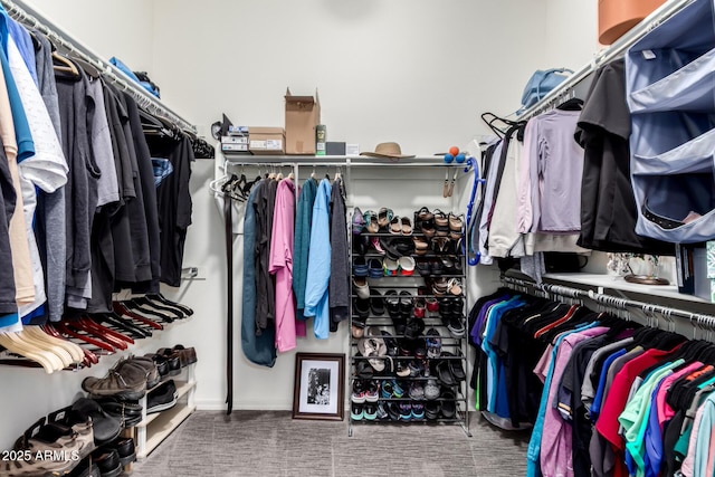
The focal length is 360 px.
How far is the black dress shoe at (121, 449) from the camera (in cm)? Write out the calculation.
Edge pixels: (124, 437), (124, 465)
Real span across the view ≈ 14.5 cm
Span in the image = 465 - 437 = 28 px
Distance = focal length · real span / span in the image = 360 · 14.5 / 28 = 186.4 cm
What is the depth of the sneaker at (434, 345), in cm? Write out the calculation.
Edge pixels: (432, 328), (434, 358)
Real span across the view ≈ 20.9 cm
Span in the image = √((434 - 432)² + (358 - 328)²) = 30 px
Distance = focal length · real span / span in the image = 360 · 20.9 / 30 = 250.8 cm
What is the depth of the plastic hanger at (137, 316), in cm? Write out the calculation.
Edge pixels: (112, 304), (163, 330)
Real span across the view ≈ 32.6 cm
Span in the image = √((163 - 112)² + (330 - 304)²) = 57 px
Distance = focal length · real span / span in the image = 360 · 32.6 / 57 = 205.9 cm
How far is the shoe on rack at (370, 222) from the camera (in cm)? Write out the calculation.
Edge pixels: (369, 210), (372, 233)
Real span across the view ≈ 16.0 cm
Span in the image = √((372 - 369)² + (233 - 210)²) = 23 px
Distance = focal length · real span / span in the image = 360 · 16.0 / 23 = 250.4 cm
